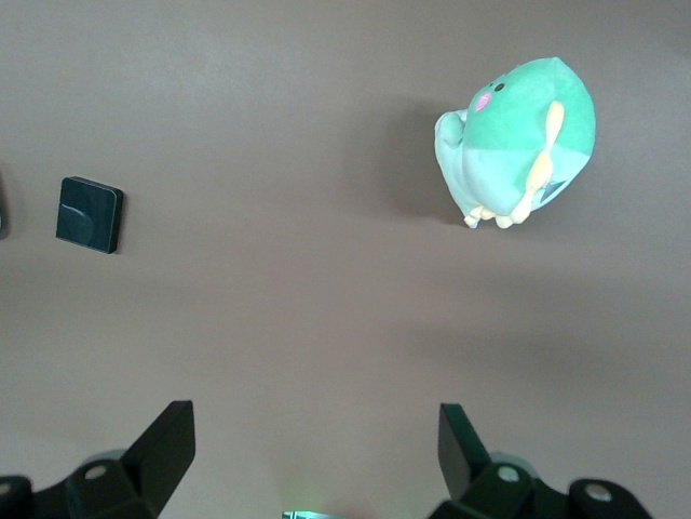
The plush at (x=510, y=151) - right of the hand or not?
yes
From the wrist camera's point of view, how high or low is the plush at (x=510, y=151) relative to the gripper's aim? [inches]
5.0 up
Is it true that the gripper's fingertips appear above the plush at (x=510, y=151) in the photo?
no
